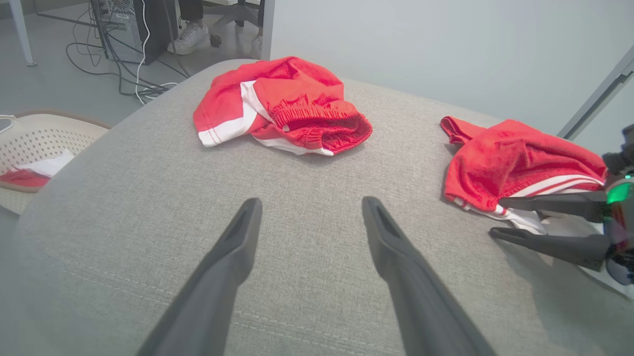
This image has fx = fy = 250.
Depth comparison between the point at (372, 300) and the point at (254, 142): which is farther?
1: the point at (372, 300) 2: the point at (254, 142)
2
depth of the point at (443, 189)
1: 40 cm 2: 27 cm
2
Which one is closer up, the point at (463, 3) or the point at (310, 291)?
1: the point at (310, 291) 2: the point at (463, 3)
1
